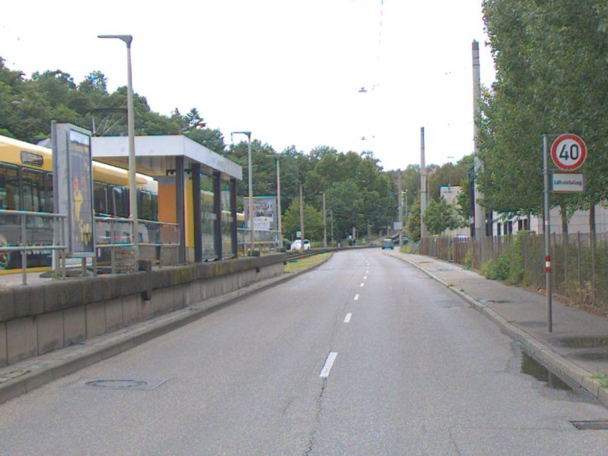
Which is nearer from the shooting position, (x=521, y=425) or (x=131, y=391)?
(x=521, y=425)

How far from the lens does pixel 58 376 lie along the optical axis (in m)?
13.7

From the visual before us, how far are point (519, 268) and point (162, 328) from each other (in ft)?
66.6

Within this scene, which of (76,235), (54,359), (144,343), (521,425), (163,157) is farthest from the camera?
(163,157)

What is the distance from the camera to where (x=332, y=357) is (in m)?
16.5

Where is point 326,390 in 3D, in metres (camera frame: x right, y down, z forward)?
(0.26, 1.75, 13.06)

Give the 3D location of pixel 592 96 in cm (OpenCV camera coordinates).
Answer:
(436, -190, 1720)

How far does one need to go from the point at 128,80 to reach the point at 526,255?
1906cm

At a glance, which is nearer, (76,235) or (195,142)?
(76,235)

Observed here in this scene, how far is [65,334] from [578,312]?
1159 cm

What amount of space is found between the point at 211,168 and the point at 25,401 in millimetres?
18542

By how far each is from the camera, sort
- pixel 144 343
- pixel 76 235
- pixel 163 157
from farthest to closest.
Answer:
pixel 163 157 > pixel 144 343 > pixel 76 235

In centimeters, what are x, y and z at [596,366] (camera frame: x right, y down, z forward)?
(364, 164, 1412)

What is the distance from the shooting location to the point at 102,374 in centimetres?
1436

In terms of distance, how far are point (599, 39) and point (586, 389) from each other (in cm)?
629

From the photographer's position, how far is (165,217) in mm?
26656

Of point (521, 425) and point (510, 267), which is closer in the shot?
point (521, 425)

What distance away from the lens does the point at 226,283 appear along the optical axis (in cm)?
3257

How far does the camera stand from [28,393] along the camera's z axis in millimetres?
12537

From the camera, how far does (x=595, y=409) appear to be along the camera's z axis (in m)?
11.3

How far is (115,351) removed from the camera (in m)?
16.5

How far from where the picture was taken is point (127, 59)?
21.6 m

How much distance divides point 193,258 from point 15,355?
47.0 ft
